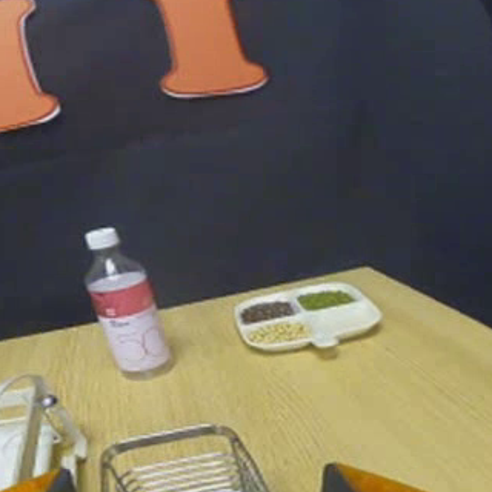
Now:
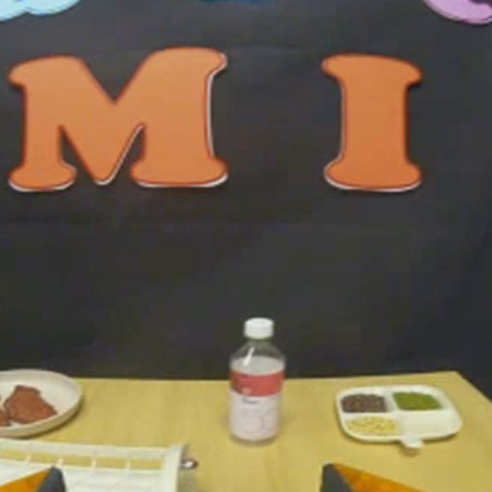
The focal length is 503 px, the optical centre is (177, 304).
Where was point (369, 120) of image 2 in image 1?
[196, 30]
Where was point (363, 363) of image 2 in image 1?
[261, 274]
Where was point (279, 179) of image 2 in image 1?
[114, 101]
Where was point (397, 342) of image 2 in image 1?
[288, 243]
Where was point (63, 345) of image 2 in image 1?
out of view
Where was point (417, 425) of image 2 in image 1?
[329, 323]
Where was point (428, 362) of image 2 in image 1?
[335, 262]
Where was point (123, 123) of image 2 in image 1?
out of view
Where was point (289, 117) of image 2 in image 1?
[111, 42]
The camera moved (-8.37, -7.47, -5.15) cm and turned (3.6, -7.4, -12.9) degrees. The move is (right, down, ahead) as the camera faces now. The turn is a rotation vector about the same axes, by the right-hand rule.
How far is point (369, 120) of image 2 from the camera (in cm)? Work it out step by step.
Same point in image 1: (196, 30)
Lens distortion: too large to triangulate
Depth by eye: about 67.5 cm
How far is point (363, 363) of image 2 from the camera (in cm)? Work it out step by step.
Same point in image 1: (261, 274)
Lens distortion: too large to triangulate
Depth by eye: about 77.7 cm
